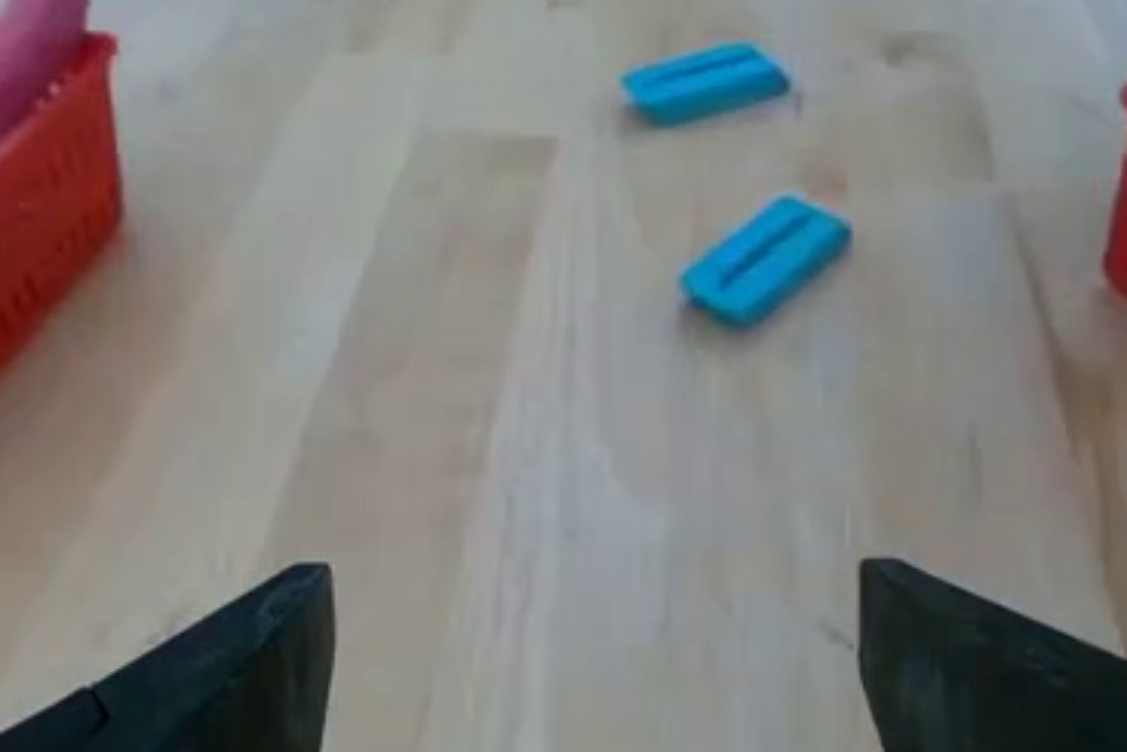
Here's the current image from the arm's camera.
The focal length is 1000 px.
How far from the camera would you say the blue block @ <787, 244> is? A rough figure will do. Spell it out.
eleven inches
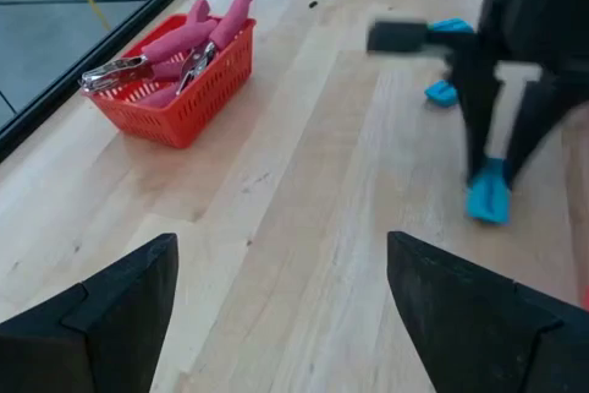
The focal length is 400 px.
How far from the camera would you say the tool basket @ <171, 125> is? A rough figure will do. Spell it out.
thirteen inches
